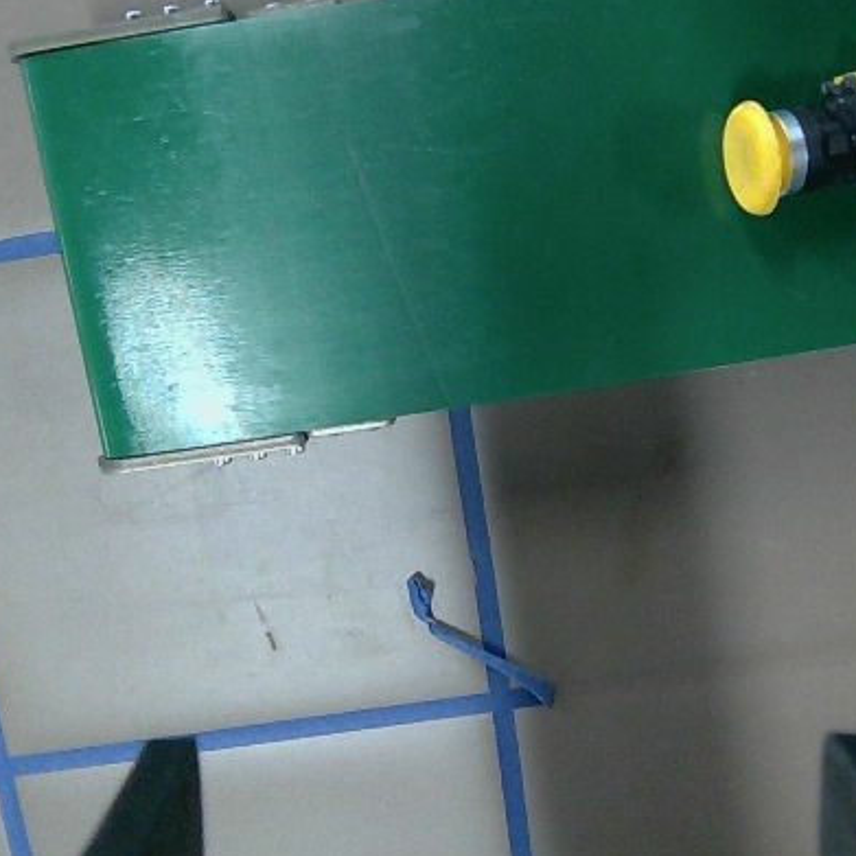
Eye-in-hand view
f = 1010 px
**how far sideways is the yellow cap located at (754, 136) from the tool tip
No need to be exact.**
right by 0.09 m

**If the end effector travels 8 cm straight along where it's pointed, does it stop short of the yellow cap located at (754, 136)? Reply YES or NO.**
YES

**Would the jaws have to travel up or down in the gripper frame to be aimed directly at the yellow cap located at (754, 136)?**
up

